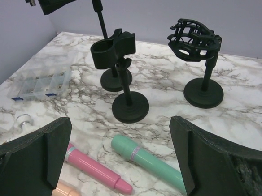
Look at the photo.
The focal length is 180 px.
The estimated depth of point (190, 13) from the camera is 58.7 cm.
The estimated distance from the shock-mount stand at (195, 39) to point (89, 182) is 39.1 cm.
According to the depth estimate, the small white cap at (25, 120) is 51.1 cm from the camera.
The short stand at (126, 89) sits 45.6 cm from the camera.
